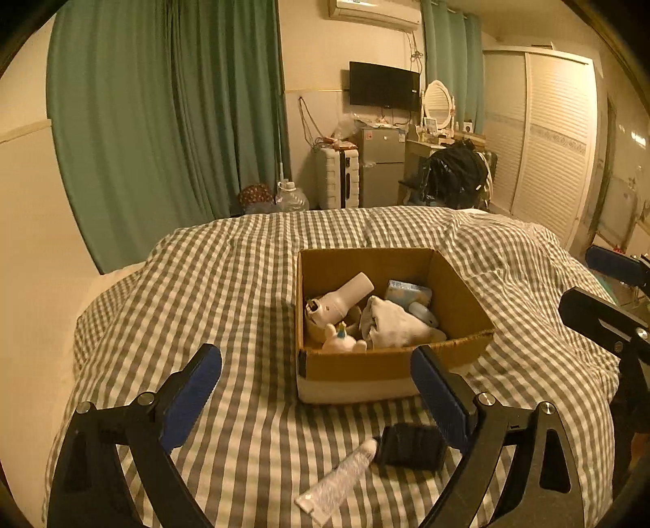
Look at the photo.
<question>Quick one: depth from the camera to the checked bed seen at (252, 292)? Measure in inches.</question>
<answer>It's 15.3 inches away.</answer>
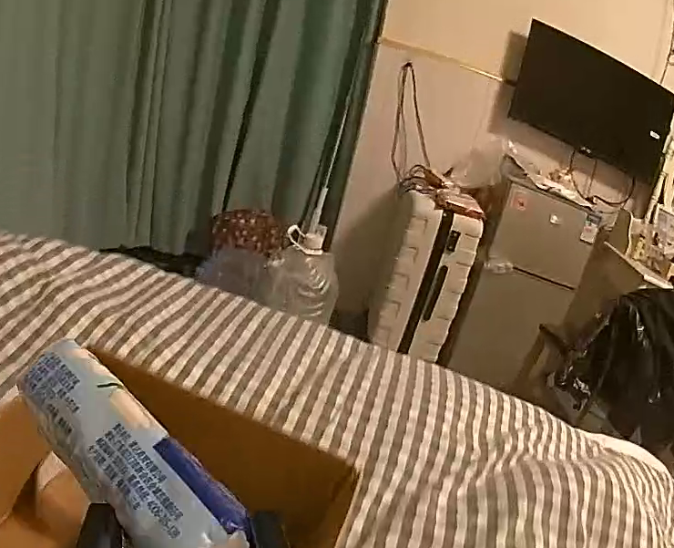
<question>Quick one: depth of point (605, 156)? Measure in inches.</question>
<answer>It's 86.7 inches away.</answer>
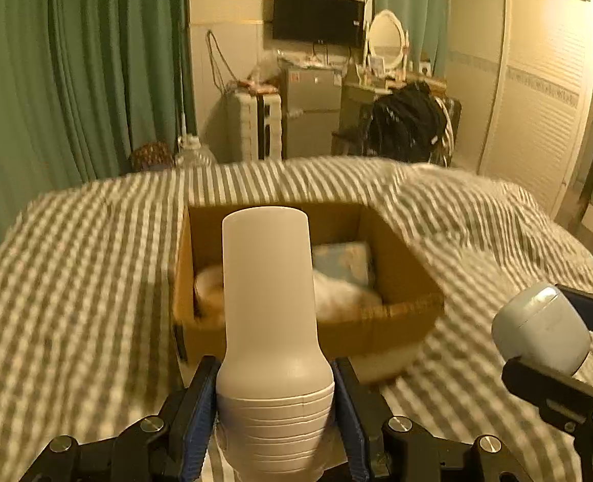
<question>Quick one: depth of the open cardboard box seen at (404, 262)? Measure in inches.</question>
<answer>It's 12.1 inches away.</answer>
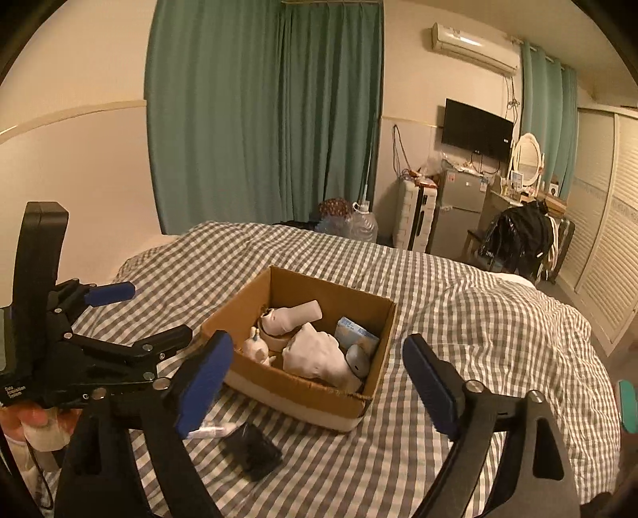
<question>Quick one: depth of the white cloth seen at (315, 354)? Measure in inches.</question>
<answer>It's 13.1 inches away.</answer>
